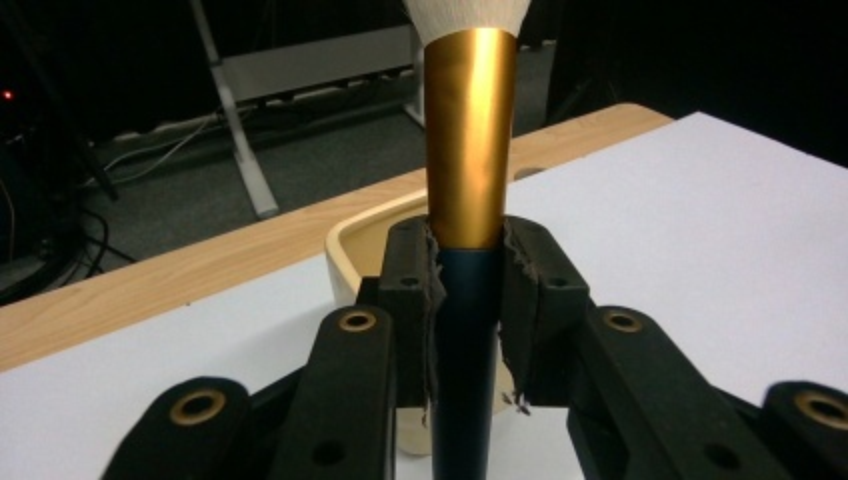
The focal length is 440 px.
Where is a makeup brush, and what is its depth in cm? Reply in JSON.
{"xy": [467, 29], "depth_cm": 8.3}
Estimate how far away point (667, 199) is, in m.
0.404
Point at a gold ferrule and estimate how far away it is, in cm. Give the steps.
Position in the image: (469, 59)
Edges: (470, 31), (470, 247)
Span in the image = 247 − 31 = 216 px
Physical span ≈ 4.3 cm
Depth = focal length × physical span ÷ span in the image = 440 × 4.3 ÷ 216 = 8.8 cm
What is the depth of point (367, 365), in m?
0.061
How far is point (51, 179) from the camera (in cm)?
137.7
